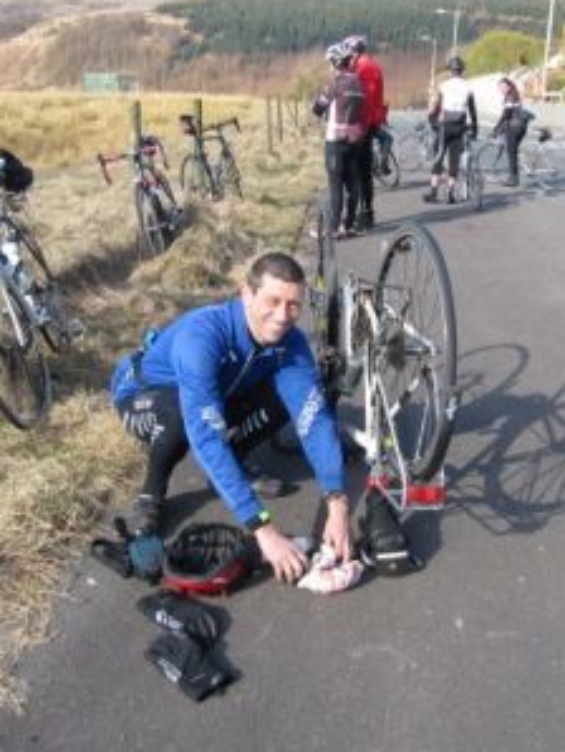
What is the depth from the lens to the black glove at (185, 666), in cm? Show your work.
Edge pixels: (155, 635), (222, 690)
True span across the line of sight ≈ 28.8 cm
Span in the image = √((222 − 155)² + (690 − 635)²) = 87 px
Focal length ≈ 860 px
Distance from the camera = focal length × true span ÷ span in the image = 860 × 28.8 ÷ 87 = 284.7 cm
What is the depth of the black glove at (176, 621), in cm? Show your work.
Edge pixels: (137, 601), (224, 631)
True span across the line of sight ≈ 33.5 cm
Span in the image = √((224 − 137)² + (631 − 601)²) = 92 px
Distance from the camera = focal length × true span ÷ span in the image = 860 × 33.5 ÷ 92 = 313.2 cm
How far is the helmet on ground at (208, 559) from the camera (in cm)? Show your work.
Edge pixels: (163, 558), (255, 558)
True span across the line of sight ≈ 35.8 cm
Span in the image = 255 − 163 = 92 px
Distance from the camera = focal length × true span ÷ span in the image = 860 × 35.8 ÷ 92 = 334.7 cm
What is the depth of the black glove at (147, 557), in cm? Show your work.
Edge pixels: (146, 532), (146, 581)
True span across the line of sight ≈ 19.1 cm
Span in the image = 581 − 532 = 49 px
Distance from the camera = focal length × true span ÷ span in the image = 860 × 19.1 ÷ 49 = 335.2 cm
